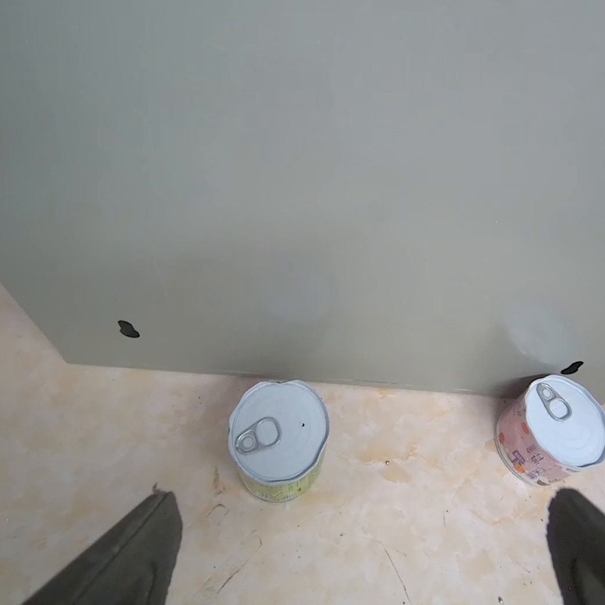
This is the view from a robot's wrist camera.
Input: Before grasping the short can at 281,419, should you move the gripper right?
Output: no
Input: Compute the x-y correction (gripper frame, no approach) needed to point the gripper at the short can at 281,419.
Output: Shift 5.7 centimetres to the left and 12.5 centimetres down.
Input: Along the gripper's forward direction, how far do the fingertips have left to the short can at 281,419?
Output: I'd say 16.3 centimetres.
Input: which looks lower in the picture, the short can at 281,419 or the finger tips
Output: In the picture, the finger tips appear lower than the short can at 281,419.
